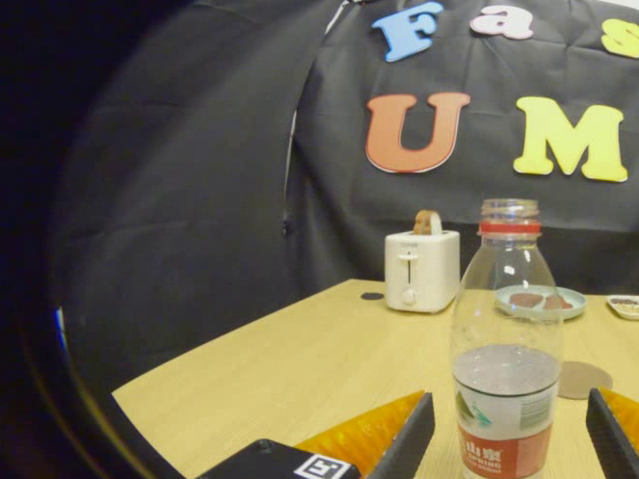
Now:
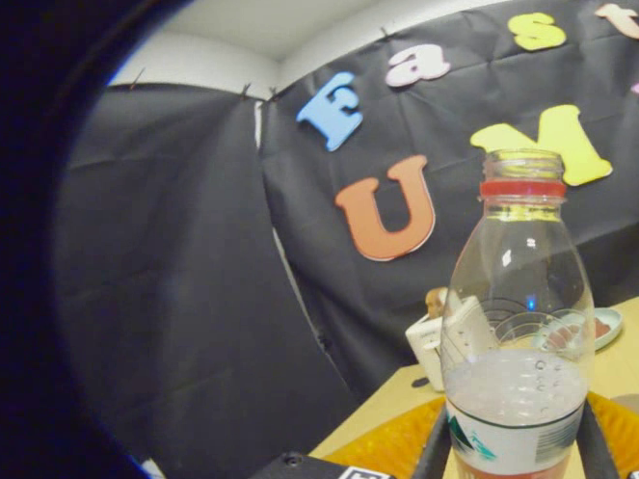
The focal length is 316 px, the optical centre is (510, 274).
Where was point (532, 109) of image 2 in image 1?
[584, 99]
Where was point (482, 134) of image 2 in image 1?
[530, 100]
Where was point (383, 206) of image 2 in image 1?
[409, 124]
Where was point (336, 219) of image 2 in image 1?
[361, 119]
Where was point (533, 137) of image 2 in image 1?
[572, 122]
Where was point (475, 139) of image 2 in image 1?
[522, 102]
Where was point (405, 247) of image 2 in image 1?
[412, 166]
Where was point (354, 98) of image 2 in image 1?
[432, 26]
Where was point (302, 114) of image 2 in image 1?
[379, 22]
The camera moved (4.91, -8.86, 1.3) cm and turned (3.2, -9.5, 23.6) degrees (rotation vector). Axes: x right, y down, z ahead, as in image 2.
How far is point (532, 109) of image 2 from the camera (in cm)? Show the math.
Match in image 1: (584, 99)
Lens distortion: too large to triangulate
Depth ≈ 84.3 cm
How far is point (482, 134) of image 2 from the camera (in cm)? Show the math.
Match in image 1: (530, 100)
Lens distortion: too large to triangulate
Depth ≈ 85.1 cm
